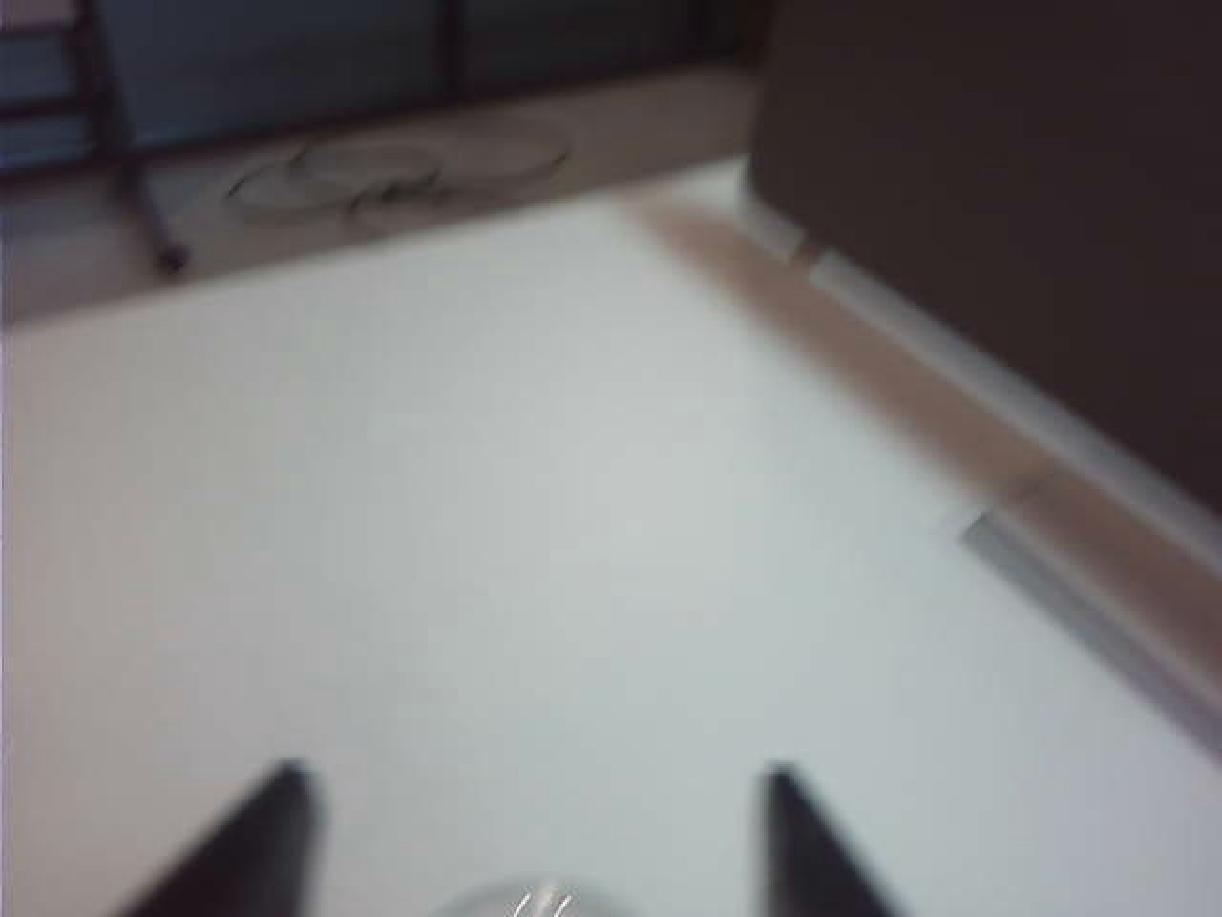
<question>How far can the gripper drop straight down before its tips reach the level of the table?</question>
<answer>I'd estimate 0.325 metres.</answer>
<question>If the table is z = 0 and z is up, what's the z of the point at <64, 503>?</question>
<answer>It's 0.000 metres up.</answer>
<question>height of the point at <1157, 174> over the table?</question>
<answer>It's 0.209 metres up.</answer>
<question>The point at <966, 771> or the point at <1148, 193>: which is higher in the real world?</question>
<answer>The point at <1148, 193> is higher.</answer>
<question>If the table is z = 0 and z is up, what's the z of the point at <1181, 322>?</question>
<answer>Its height is 0.133 metres.</answer>
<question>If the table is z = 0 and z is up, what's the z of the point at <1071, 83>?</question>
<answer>It's 0.237 metres up.</answer>
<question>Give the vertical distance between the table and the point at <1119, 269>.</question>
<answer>It's 0.143 metres up.</answer>
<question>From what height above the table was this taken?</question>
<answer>The camera is at 0.417 metres.</answer>
